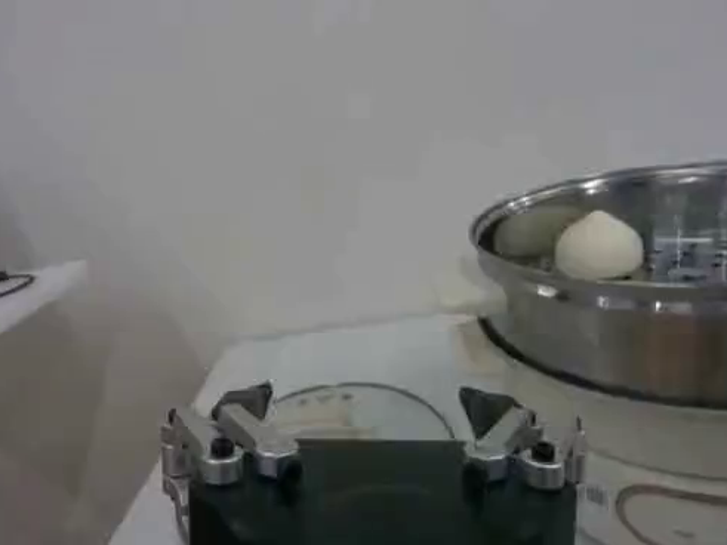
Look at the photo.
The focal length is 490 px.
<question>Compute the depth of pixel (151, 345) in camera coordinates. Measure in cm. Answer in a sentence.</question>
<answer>From the viewpoint of this photo, pixel (151, 345) is 85.8 centimetres away.</answer>
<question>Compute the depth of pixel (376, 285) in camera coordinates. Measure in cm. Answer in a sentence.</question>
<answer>From the viewpoint of this photo, pixel (376, 285) is 78.2 centimetres away.</answer>
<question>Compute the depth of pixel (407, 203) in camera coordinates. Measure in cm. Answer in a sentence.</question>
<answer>From the viewpoint of this photo, pixel (407, 203) is 73.0 centimetres away.</answer>
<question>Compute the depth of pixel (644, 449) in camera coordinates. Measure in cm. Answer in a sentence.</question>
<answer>From the viewpoint of this photo, pixel (644, 449) is 30.8 centimetres away.</answer>
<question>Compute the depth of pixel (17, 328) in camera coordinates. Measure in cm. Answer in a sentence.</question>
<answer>From the viewpoint of this photo, pixel (17, 328) is 86.3 centimetres away.</answer>
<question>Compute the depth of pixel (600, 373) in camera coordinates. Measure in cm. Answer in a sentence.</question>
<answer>From the viewpoint of this photo, pixel (600, 373) is 29.5 centimetres away.</answer>
